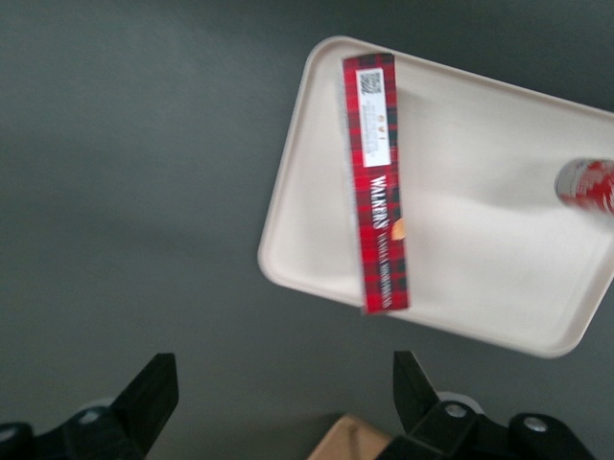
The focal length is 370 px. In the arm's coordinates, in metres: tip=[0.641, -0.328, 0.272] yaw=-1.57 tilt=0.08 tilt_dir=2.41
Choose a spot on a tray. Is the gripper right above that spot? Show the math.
Tray: at (510, 267)
Spot straight below the gripper: (309, 229)
Offset right in the picture ≈ 0.224 m
Offset up in the picture ≈ -0.043 m
Picture right, in the arm's axes = (cos(yaw), sin(yaw)) = (cos(-1.57), sin(-1.57)) = (0.001, -1.000)
Picture up, in the arm's axes = (-sin(yaw), cos(yaw)) = (1.000, 0.001)
Move = offset right · picture right + offset up · picture up = 0.224 · (0.001, -1.000) + (-0.043) · (1.000, 0.001) = (-0.043, -0.224) m
Target = tip + move = (0.641, -0.328) + (-0.043, -0.224) = (0.598, -0.552) m
Length of the move = √((-0.043)² + (-0.224)²) = 0.228 m
Lined up (within 0.02 m)? 0.228 ≥ 0.02, so no
